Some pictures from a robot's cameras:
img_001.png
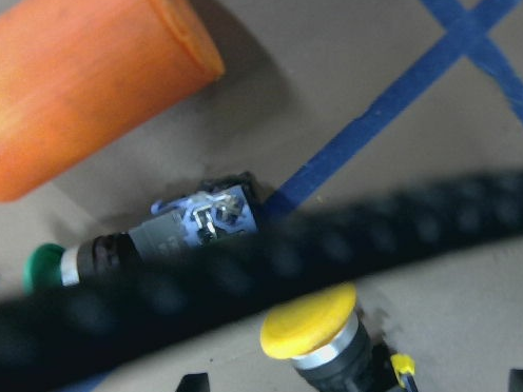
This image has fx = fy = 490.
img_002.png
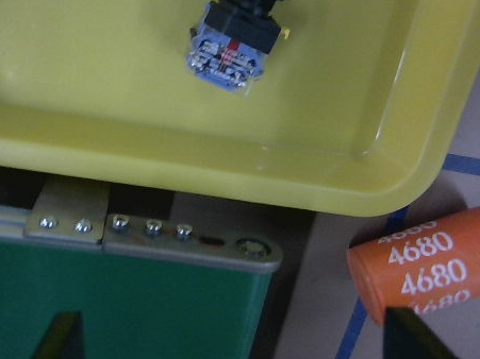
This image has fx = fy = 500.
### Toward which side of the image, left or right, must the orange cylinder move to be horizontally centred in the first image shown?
Right

